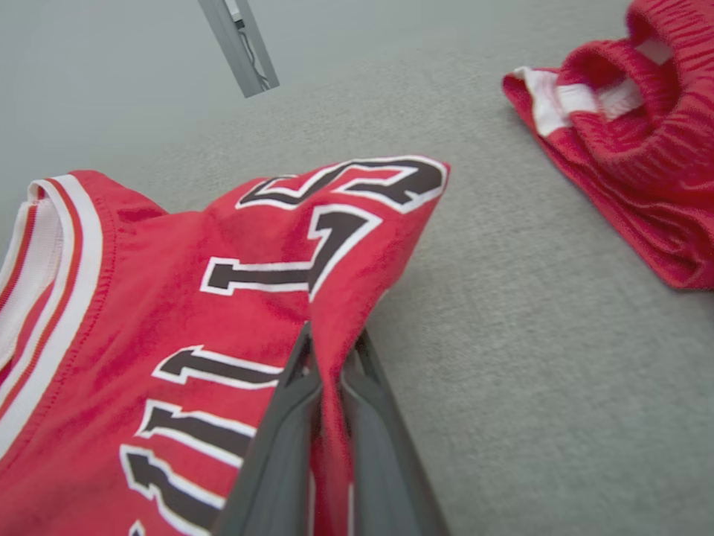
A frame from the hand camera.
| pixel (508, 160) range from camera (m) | 0.184 |
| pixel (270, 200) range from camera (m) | 0.114 |
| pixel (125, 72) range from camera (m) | 0.581 |
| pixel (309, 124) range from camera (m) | 0.265 |
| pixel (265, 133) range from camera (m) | 0.274 |
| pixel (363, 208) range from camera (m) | 0.099 |
